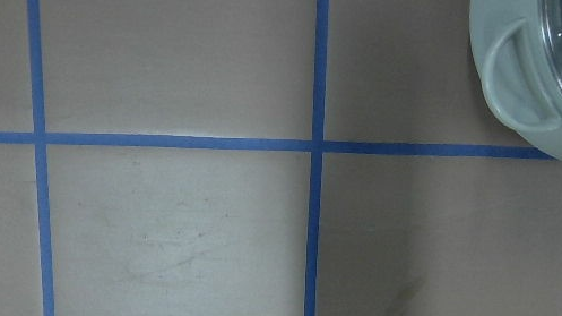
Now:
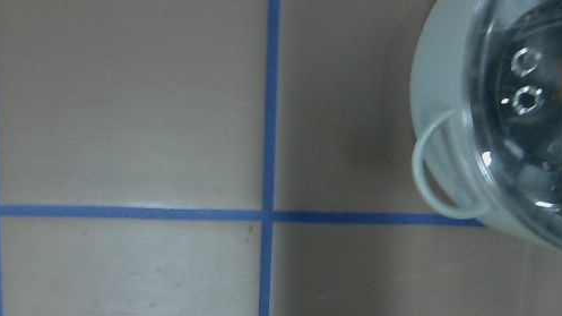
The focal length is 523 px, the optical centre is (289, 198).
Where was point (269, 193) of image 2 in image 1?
[320, 122]
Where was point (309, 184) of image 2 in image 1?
[360, 112]
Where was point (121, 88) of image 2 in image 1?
[170, 12]
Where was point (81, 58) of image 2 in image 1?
out of view
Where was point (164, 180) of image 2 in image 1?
[213, 108]
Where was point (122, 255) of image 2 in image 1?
[170, 185]
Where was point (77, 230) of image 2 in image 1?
[125, 159]
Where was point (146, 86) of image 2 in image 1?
[195, 10]
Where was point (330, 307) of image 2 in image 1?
[379, 240]
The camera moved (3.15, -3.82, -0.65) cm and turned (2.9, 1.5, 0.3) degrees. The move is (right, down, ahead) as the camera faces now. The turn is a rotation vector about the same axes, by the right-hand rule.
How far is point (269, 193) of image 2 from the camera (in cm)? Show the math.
In image 1: (320, 122)
Lens distortion: small
Corrected for the turn = (320, 122) rotated by (-2.9, -1.5, -0.3) degrees = (306, 149)
Disparity in y = 149 - 193 = -44 px
Pixels from centre = 149 - 198 = -49 px
Depth = (focal length * move down - pixels from centre * move ahead) / disparity = (523 * (-3.82) - (-49) * (-0.65)) / (-44) = (-1997.86 - 31.85) / (-44) = -2029.71 / (-44) = 46.1 cm
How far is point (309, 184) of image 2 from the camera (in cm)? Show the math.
In image 1: (360, 112)
Lens distortion: small
Corrected for the turn = (360, 112) rotated by (-2.9, -1.5, -0.3) degrees = (345, 139)
Disparity in y = 139 - 184 = -45 px
Pixels from centre = 139 - 198 = -59 px
Depth = (focal length * move down - pixels from centre * move ahead) / disparity = (523 * (-3.82) - (-59) * (-0.65)) / (-45) = (-1997.86 - 38.35) / (-45) = -2036.21 / (-45) = 45.2 cm
